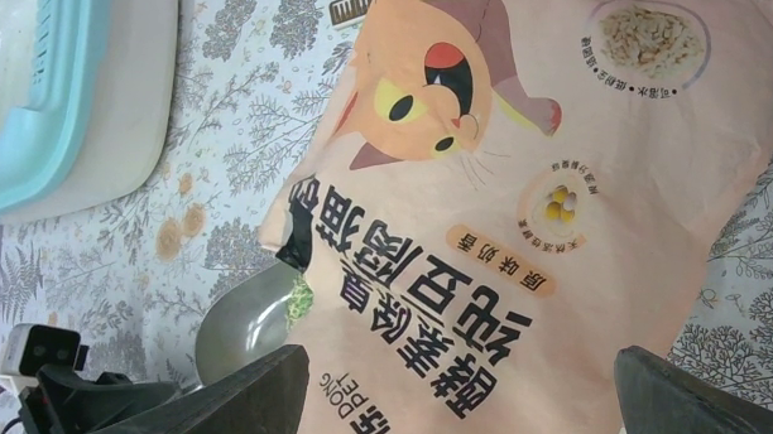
Quick one: lateral offset from the jaws to the bag located at (557,121)? A rough figure will do. Answer: 0.04 metres right
how far in front of the tool tip is the scoop located at (244,323), along the approach
A rough figure will do. Answer: approx. 0.14 metres
What forward distance along the gripper's pointing direction separates the fingertips from the bag located at (557,121)? A rough figure will do. Answer: approx. 0.11 metres
Can you confirm the scoop located at (244,323) lies to the right of the end effector? Answer: nope
